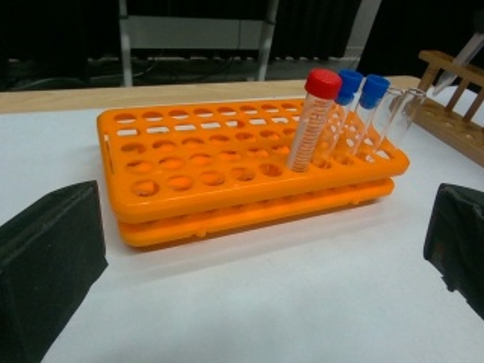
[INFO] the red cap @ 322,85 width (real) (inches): 0.8
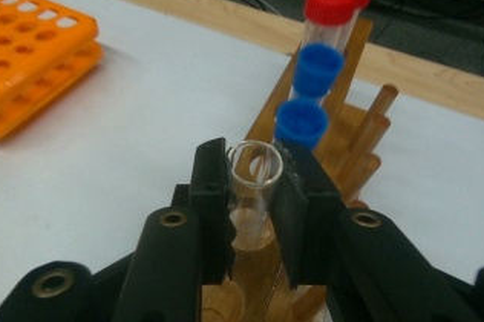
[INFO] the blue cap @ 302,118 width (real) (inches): 0.5
